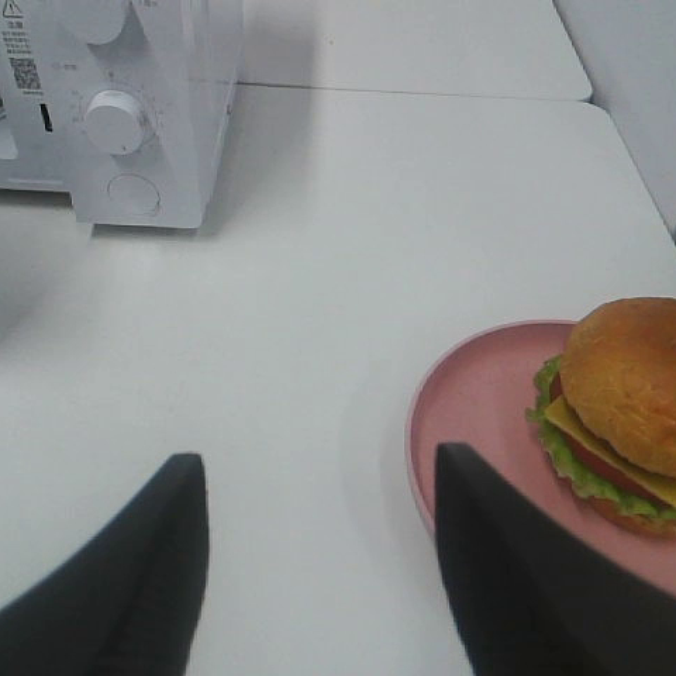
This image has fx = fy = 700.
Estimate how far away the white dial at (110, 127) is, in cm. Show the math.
Physical size: about 4.0 cm
Edges: (95, 144), (138, 100)
Size in the image = sqrt((138 - 95)^2 + (144 - 100)^2) = 62 px
Distance = focal length * physical size / size in the image = 700 * 4.0 / 62 = 45.2 cm
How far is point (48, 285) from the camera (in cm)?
49.6
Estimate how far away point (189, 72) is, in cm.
43.8
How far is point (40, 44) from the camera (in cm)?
41.7
